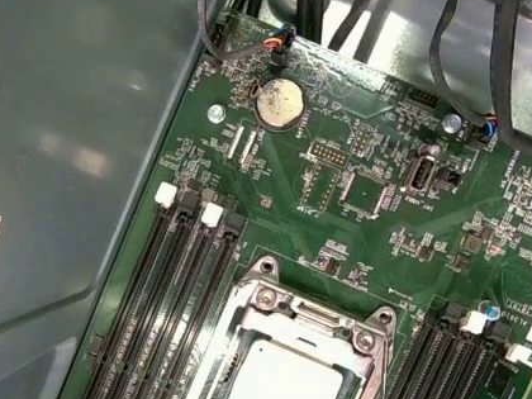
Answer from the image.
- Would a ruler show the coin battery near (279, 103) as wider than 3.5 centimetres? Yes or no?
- No.
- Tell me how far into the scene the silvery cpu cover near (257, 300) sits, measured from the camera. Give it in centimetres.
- 21.5 centimetres.
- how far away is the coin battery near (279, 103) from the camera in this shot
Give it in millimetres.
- 210 millimetres.
